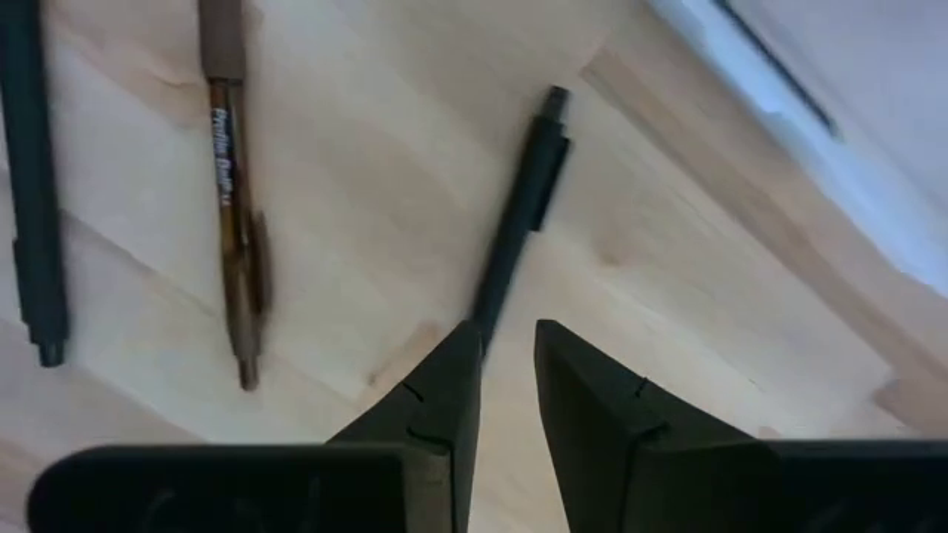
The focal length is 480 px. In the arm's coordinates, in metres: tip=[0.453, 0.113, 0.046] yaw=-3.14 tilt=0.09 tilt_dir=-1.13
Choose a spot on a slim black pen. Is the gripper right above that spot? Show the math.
Slim black pen: at (517, 208)
Spot straight below the gripper: (511, 284)
Gap right in the image ≈ 0.001 m
Gap up in the image ≈ 0.025 m
Image right, in the arm's axes = (cos(yaw), sin(yaw)) = (cos(-3.14), sin(-3.14)) = (-1.000, -0.002)
Image up, in the arm's axes = (-sin(yaw), cos(yaw)) = (0.002, -1.000)
Move = gap right * image right + gap up * image up = 0.001 * (-1.000, -0.002) + 0.025 * (0.002, -1.000) = (-0.001, -0.025) m
Goal = tip + move = (0.453, 0.113) + (-0.001, -0.025) = (0.452, 0.088) m
Distance to move = sqrt((-0.001)^2 + (-0.025)^2) = 0.025 m
Lined up (within 0.02 m)? 0.025 >= 0.02, so no
